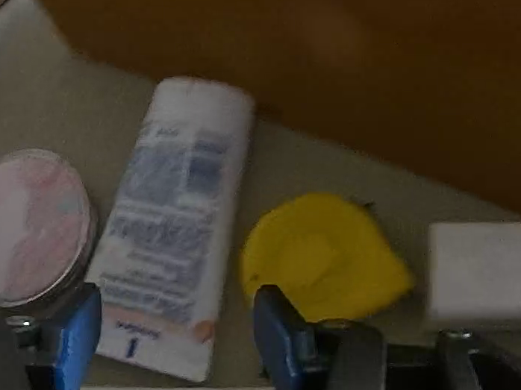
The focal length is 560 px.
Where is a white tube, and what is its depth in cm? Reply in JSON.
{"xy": [179, 213], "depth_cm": 17.6}
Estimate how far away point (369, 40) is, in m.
0.146
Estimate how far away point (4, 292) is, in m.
0.194
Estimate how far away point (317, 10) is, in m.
0.147
